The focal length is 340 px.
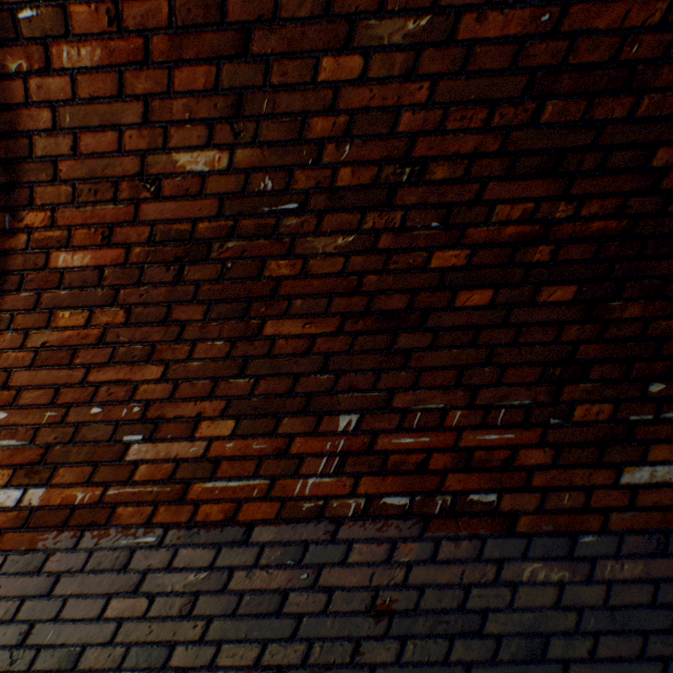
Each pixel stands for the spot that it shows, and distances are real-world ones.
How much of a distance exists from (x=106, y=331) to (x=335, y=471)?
3.82 ft

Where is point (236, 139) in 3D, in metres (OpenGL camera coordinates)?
(-0.38, 0.75, -1.29)

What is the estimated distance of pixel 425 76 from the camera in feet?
3.93

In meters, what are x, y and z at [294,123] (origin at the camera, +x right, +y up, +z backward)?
(-0.16, 0.80, -1.26)

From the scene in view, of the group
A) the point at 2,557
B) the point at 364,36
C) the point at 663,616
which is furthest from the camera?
the point at 2,557

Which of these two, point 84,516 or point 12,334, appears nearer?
point 84,516

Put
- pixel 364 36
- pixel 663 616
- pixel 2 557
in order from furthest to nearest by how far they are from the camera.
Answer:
1. pixel 2 557
2. pixel 663 616
3. pixel 364 36

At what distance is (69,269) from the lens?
4.75 feet

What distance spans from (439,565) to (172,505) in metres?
1.09

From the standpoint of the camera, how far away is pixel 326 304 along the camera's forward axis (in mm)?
1446

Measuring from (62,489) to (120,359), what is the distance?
58 centimetres

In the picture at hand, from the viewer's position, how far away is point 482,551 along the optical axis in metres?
1.31

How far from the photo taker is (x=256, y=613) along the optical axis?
4.24ft

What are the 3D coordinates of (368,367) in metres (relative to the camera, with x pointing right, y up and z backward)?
(0.14, -0.13, -1.44)

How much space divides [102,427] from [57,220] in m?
0.89

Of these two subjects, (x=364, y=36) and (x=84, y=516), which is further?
(x=84, y=516)

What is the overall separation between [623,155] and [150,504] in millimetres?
2334

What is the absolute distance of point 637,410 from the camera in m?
1.38

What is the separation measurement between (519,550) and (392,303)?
3.57 ft

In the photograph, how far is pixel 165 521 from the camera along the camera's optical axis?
4.51ft

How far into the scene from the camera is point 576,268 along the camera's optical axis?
1.41m

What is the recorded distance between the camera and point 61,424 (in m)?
1.46

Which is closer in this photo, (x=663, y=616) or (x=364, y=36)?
(x=364, y=36)
